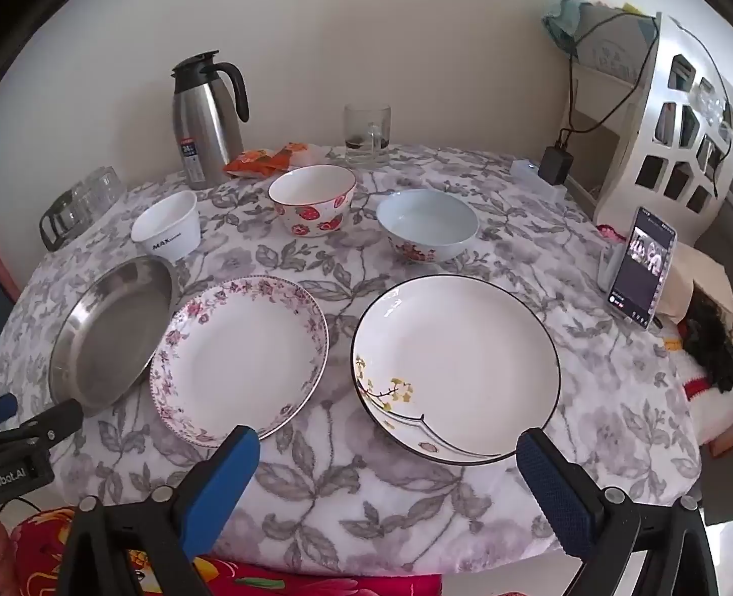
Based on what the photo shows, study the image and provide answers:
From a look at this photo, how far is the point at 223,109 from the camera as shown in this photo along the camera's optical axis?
456mm

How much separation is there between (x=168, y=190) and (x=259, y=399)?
0.575 metres

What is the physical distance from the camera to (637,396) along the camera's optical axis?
0.751ft

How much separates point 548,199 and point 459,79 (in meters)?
0.323

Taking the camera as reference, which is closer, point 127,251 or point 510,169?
point 127,251

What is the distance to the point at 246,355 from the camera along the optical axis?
0.278 meters

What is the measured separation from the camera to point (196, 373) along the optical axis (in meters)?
0.265

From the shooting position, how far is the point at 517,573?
0.470 feet

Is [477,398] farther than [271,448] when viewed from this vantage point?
Yes

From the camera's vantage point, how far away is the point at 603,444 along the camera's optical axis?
0.664 feet

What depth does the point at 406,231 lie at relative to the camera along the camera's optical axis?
0.366 meters

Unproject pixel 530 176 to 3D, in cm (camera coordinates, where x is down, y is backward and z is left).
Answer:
(-24.0, -49.4, -30.0)

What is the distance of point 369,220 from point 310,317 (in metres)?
0.188

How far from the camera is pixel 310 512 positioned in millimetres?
186

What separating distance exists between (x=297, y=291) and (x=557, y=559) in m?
0.342

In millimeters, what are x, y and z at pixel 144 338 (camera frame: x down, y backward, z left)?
(39, -298, 265)

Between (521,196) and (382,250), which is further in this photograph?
(521,196)

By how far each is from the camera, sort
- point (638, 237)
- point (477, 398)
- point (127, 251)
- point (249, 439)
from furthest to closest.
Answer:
point (127, 251), point (638, 237), point (477, 398), point (249, 439)

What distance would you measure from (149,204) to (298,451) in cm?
61.8

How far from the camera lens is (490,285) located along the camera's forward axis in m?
0.295

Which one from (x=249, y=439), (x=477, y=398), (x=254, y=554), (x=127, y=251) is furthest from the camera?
(x=127, y=251)

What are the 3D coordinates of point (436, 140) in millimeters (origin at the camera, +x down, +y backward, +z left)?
(-365, -631, -152)

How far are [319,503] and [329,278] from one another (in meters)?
0.231
